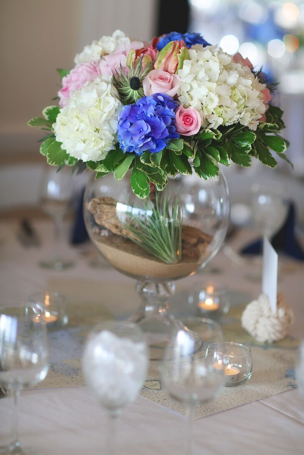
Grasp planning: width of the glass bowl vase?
~0.7 ft.
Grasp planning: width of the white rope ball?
~0.3 ft.
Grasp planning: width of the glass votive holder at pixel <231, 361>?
~0.2 ft.
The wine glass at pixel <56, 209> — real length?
~0.7 ft.
